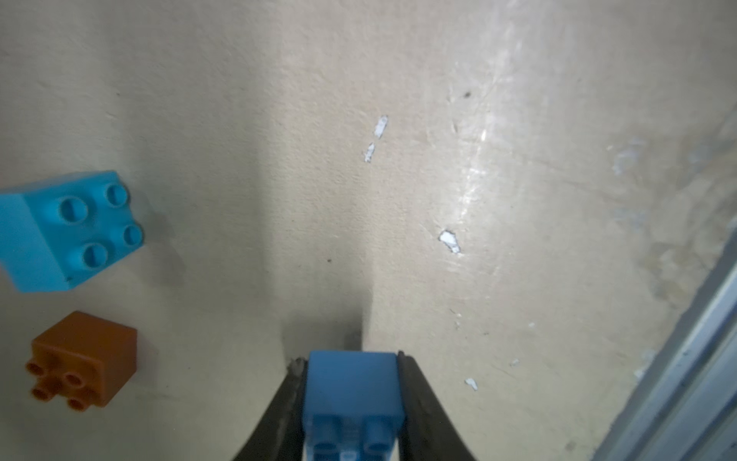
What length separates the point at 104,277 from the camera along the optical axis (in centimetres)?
11.1

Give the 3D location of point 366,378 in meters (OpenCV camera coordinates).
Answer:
(0.003, 0.046, 0.081)

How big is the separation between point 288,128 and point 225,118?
2.2 cm

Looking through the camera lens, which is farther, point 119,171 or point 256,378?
point 256,378

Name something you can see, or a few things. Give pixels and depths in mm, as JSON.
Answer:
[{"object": "turquoise brick", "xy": [72, 230], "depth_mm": 80}, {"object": "brown brick", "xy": [83, 361], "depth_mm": 108}, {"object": "blue brick", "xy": [351, 393], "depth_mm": 77}]

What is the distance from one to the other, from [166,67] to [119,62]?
1.5 centimetres

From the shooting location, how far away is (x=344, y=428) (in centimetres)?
7.3

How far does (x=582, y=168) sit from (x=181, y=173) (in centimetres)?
14.6

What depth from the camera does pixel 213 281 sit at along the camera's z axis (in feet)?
0.363

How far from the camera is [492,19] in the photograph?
7.8 centimetres

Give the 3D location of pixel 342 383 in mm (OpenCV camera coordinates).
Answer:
(-4, 46, 79)

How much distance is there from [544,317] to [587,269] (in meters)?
0.026

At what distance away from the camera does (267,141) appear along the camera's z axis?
9.1 centimetres

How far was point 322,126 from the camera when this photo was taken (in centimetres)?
8.9

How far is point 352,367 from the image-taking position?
84 mm

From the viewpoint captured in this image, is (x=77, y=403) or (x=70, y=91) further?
(x=77, y=403)

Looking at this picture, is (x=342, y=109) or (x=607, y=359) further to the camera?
(x=607, y=359)

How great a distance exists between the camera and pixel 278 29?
8.0 cm
